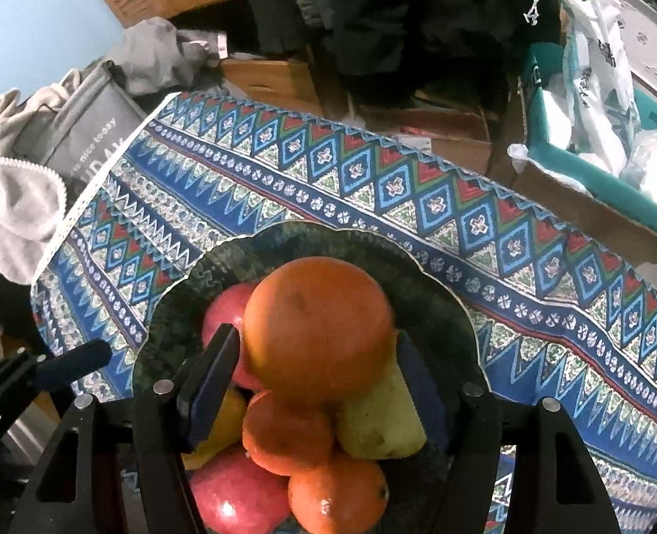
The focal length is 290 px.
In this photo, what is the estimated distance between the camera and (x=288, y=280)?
0.121m

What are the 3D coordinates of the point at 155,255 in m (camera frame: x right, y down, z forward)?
(-0.189, -0.011, 0.278)

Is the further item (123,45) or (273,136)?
(123,45)

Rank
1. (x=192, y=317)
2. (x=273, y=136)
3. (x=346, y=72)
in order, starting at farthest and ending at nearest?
(x=346, y=72) → (x=273, y=136) → (x=192, y=317)

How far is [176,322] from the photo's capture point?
0.207 m

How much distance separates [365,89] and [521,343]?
62.6 cm

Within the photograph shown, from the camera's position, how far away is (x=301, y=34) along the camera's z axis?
376mm

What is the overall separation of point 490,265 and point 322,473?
0.579ft

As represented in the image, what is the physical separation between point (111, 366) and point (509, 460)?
358mm

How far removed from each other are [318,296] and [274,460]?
81 millimetres

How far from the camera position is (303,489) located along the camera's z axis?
123mm

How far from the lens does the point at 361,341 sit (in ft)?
0.379

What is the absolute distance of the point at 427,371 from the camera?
0.084 metres

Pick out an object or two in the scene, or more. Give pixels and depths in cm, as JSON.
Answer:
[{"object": "apple", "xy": [234, 500], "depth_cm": 11.7}, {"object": "pear", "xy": [378, 424], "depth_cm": 12.2}]

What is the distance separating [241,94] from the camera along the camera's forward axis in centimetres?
73.4

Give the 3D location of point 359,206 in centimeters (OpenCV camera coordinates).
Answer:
(2.5, -4.9, 23.3)

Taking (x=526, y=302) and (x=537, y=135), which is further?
(x=537, y=135)

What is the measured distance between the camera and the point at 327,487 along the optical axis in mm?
120
